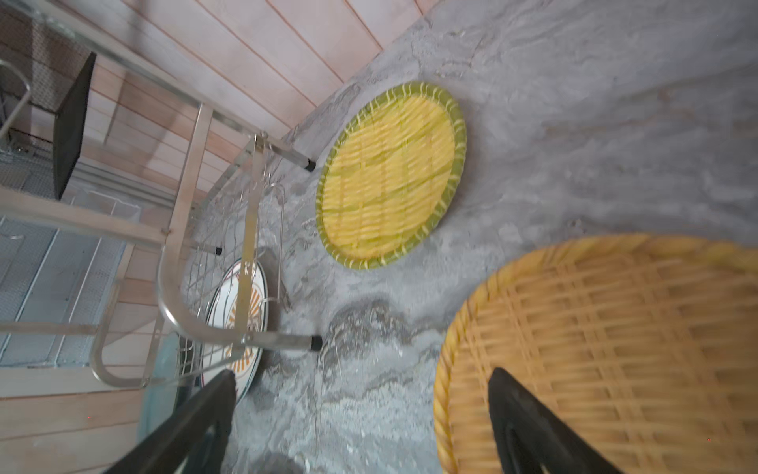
**left or right for the woven plate located at (393, 168)
1) left
2) right**
2

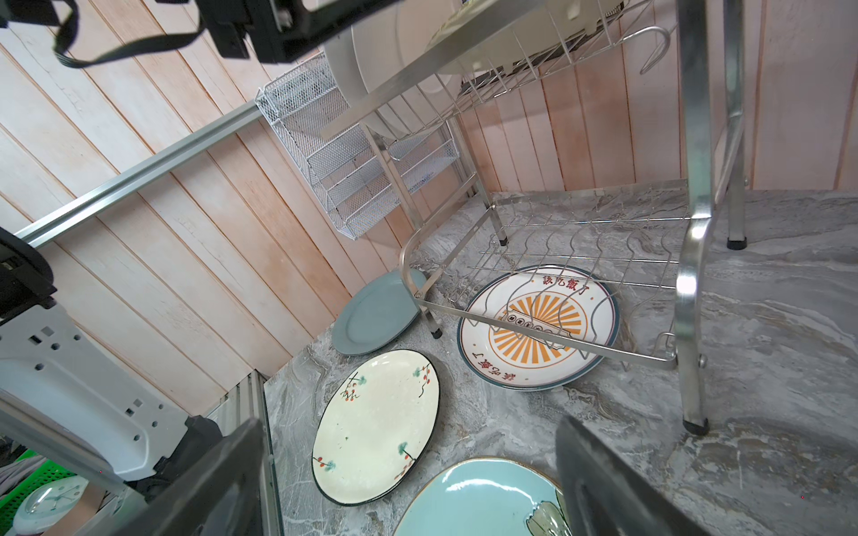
**left or right for the pale blue plate located at (489, 496)
1) left
2) right**
2

